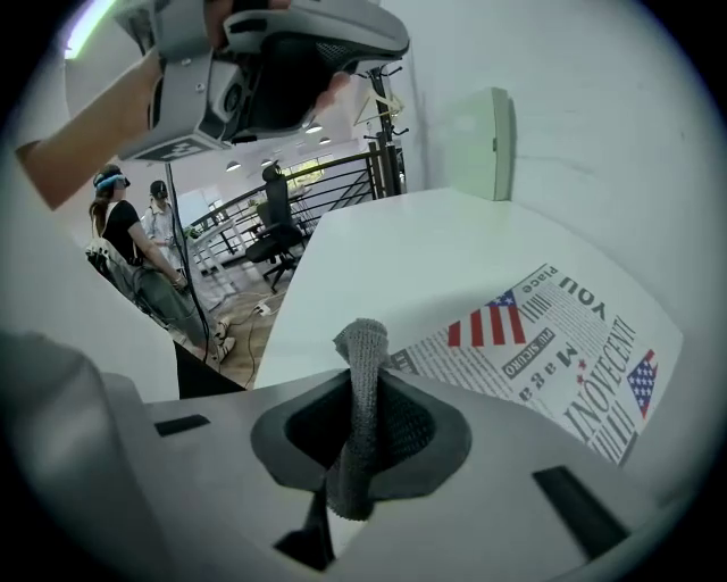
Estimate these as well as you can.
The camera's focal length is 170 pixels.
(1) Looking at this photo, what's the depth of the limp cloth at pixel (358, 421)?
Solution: 83mm from the camera.
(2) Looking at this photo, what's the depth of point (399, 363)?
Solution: 115mm from the camera.
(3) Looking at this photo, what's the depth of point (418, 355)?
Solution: 117mm from the camera.
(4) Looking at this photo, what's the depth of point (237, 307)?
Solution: 1845mm from the camera.
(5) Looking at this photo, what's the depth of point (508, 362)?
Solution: 93mm from the camera.
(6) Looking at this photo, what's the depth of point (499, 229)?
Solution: 281mm from the camera.
